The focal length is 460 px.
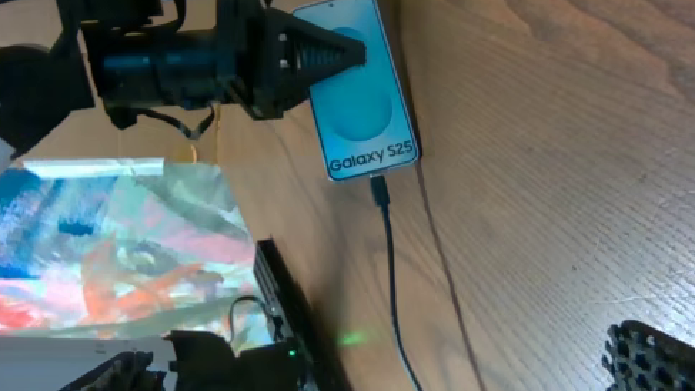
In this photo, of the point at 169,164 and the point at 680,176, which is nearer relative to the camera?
the point at 680,176

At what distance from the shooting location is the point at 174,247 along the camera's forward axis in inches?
42.16

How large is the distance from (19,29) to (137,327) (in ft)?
2.304

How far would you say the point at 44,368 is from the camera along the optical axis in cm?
39.0

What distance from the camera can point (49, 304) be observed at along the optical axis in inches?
40.06

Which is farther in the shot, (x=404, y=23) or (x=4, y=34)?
(x=4, y=34)

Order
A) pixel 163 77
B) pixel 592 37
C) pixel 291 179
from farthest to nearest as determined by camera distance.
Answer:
pixel 291 179, pixel 163 77, pixel 592 37

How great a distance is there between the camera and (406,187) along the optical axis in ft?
1.186

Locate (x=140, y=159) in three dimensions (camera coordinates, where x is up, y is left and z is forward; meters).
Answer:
(0.072, 0.409, 0.930)

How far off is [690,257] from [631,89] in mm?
77

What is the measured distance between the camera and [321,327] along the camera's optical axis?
52.3 centimetres

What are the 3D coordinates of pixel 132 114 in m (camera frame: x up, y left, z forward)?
(0.063, 0.168, 0.368)

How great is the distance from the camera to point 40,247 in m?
0.946

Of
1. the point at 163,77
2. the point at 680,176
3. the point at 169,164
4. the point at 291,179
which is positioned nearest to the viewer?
the point at 680,176

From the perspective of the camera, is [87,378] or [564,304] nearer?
[87,378]

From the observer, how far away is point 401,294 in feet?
1.229

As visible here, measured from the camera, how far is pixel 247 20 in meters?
0.334

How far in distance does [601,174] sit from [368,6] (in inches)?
8.78

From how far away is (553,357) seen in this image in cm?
24.5

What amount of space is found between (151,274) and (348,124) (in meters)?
0.898

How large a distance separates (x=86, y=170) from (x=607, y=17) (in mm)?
929

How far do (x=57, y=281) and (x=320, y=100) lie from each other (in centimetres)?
91.3

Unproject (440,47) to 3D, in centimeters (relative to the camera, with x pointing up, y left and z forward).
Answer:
(10.1, -6.4, 31.7)
